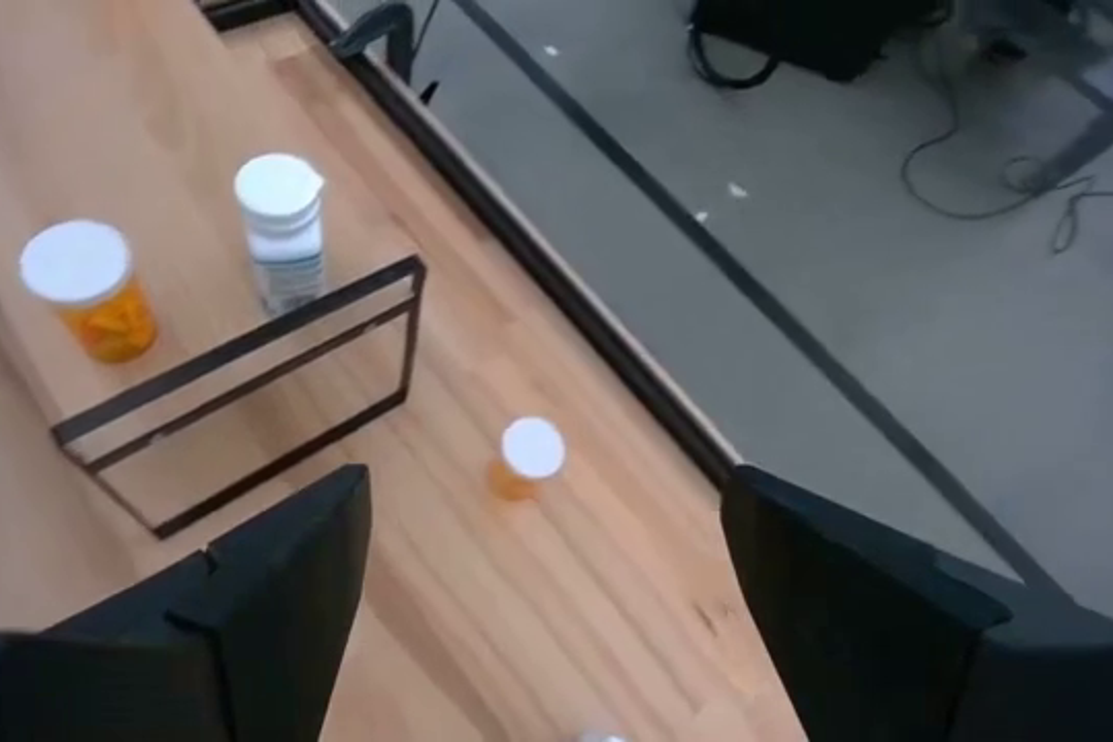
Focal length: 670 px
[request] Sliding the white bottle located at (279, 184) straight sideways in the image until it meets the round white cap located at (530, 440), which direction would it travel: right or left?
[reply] right
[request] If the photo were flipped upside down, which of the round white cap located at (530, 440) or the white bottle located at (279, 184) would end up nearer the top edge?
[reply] the round white cap
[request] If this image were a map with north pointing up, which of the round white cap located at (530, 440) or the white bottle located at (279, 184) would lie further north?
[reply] the white bottle
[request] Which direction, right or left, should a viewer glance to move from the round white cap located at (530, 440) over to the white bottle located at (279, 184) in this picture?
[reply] left
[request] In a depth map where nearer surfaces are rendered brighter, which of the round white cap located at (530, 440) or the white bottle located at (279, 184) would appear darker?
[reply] the round white cap
